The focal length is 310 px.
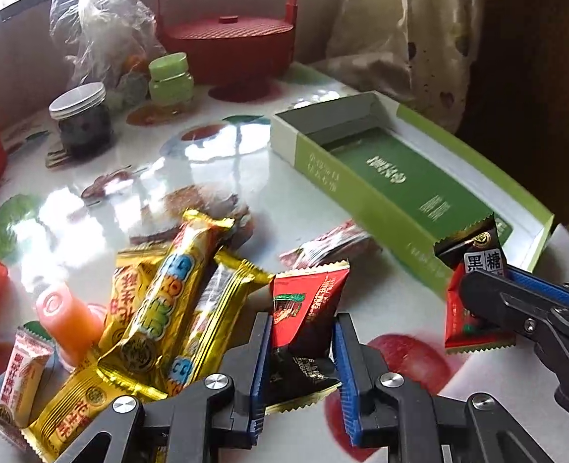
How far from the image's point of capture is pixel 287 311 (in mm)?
117

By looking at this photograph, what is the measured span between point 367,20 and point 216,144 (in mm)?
610

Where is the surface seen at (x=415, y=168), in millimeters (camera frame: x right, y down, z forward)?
(127, -63, 276)

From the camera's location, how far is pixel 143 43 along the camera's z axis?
1.093 ft

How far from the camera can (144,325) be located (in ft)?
0.416

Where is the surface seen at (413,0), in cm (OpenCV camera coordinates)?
(27.2, -51.4, 48.4)

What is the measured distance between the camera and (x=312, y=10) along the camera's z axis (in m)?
0.603

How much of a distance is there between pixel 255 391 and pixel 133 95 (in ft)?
1.338

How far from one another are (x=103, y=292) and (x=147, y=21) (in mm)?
371

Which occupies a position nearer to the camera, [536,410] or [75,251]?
[536,410]

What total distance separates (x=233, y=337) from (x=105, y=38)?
0.397 metres

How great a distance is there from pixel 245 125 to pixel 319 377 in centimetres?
27.8

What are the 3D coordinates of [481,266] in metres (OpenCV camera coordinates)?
(0.085, 0.014, 0.111)

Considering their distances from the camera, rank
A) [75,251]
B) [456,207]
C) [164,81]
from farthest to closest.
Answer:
[164,81] → [456,207] → [75,251]

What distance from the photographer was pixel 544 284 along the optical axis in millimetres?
96

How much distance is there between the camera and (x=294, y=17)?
43.4 cm

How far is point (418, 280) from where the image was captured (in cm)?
19.5

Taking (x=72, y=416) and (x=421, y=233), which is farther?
(x=421, y=233)

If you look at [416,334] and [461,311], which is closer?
[461,311]

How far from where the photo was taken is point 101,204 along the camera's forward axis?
0.745 feet

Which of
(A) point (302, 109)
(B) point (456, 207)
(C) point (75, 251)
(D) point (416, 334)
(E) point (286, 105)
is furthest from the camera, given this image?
(E) point (286, 105)

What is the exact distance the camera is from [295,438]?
0.128 m

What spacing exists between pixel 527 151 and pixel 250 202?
92.6 cm
